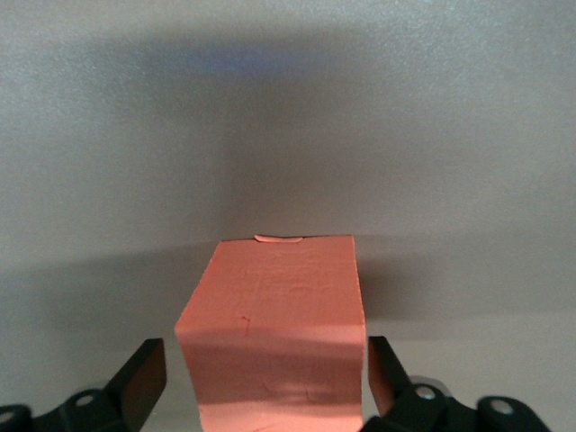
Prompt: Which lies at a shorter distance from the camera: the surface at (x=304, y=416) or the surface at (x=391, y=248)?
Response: the surface at (x=304, y=416)

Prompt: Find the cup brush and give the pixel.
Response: not in this picture

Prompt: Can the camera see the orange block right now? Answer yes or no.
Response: yes

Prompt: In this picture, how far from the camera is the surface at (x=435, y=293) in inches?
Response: about 6.5 inches

